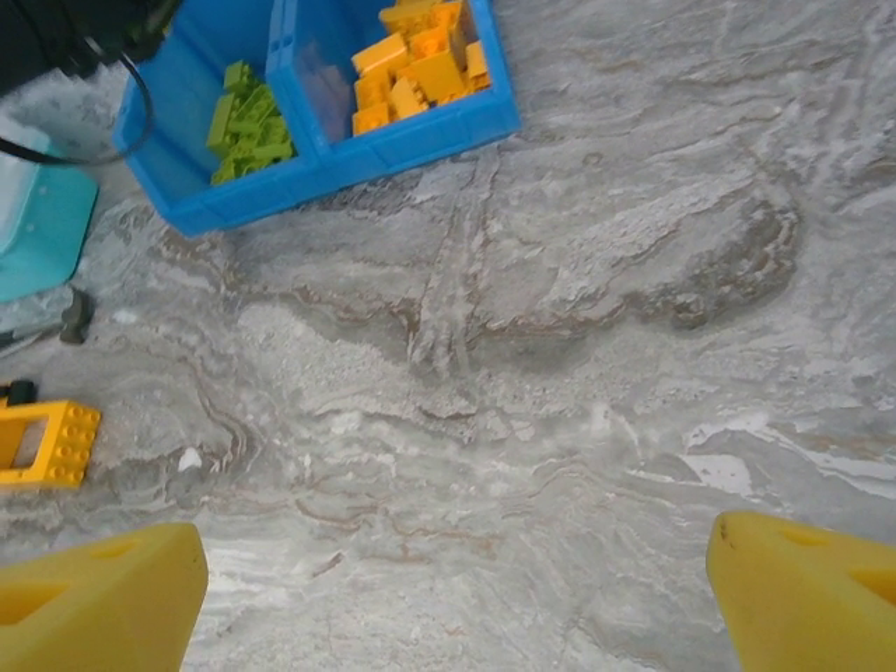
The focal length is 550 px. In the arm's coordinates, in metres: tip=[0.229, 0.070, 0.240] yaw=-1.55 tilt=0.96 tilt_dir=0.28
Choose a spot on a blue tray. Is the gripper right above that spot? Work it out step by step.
Blue tray: at (300, 42)
Where the gripper would land: (606, 590)
Offset right in the picture ≈ -0.159 m
Offset up in the picture ≈ 0.373 m
Picture right, in the arm's axes = (cos(yaw), sin(yaw)) = (cos(-1.55), sin(-1.55)) = (0.021, -1.000)
Picture up, in the arm's axes = (-sin(yaw), cos(yaw)) = (1.000, 0.021)
Move = offset right × picture right + offset up × picture up = -0.159 × (0.021, -1.000) + 0.373 × (1.000, 0.021) = (0.370, 0.167) m
Goal = tip + move = (0.229, 0.070) + (0.370, 0.167) = (0.599, 0.237) m
Distance to move = √(0.370² + 0.167²) = 0.406 m
Lined up (within 0.02 m)? 0.406 ≥ 0.02, so no
